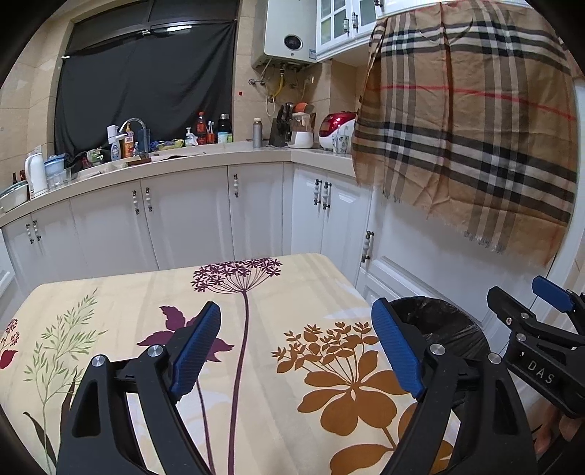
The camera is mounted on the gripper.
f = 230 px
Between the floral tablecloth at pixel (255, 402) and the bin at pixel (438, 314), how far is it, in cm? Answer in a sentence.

The distance of the bin at pixel (438, 314) from the floral tablecloth at pixel (255, 402) is about 43.9 cm.

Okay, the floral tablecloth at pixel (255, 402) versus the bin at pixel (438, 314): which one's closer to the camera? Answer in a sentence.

Between the floral tablecloth at pixel (255, 402) and the bin at pixel (438, 314), the one more in the foreground is the floral tablecloth.

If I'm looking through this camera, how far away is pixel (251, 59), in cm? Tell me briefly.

The distance between the lens and pixel (251, 59) is 117.7 cm.

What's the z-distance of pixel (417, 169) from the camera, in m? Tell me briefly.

The range from the camera to pixel (417, 169) is 0.456 m.

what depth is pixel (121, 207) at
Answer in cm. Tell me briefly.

The range from the camera to pixel (121, 207) is 81.6 cm.

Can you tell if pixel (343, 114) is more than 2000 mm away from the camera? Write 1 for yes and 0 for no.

0

